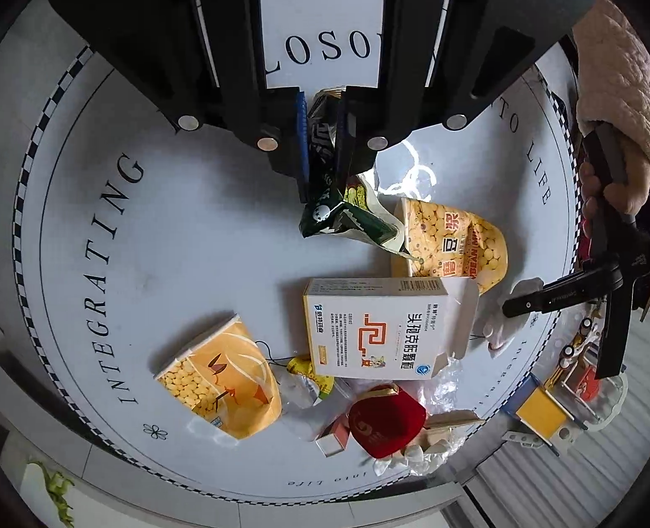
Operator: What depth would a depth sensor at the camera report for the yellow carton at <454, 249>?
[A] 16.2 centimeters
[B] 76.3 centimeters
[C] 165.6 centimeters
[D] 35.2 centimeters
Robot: A
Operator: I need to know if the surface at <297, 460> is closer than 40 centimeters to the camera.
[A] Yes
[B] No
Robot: A
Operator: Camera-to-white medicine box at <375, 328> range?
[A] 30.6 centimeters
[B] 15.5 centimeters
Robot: B
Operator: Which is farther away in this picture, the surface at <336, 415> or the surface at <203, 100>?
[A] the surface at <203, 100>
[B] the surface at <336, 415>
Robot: B
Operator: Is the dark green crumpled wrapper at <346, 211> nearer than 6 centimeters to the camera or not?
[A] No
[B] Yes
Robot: A
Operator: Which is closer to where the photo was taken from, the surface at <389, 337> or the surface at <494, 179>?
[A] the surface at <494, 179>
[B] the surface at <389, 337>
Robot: B
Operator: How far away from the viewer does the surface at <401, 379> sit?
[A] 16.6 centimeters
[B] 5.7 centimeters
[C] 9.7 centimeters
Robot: A
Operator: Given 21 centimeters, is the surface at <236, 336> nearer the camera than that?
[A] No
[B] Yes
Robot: B
